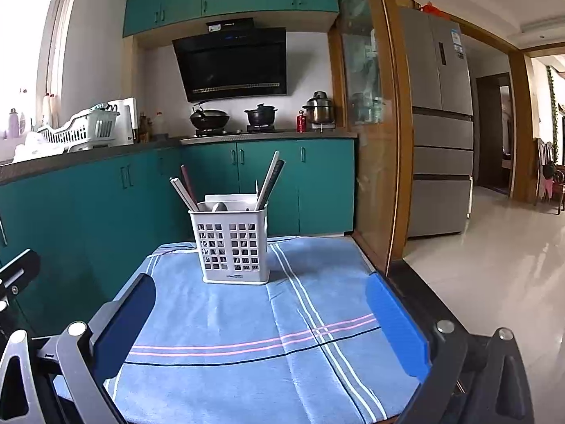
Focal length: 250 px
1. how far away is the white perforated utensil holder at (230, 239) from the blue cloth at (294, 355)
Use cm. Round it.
24 cm
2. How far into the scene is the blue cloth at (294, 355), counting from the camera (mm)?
304 mm
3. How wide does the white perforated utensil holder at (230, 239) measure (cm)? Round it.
14 cm
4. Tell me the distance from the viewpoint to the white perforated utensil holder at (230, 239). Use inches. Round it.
18 in
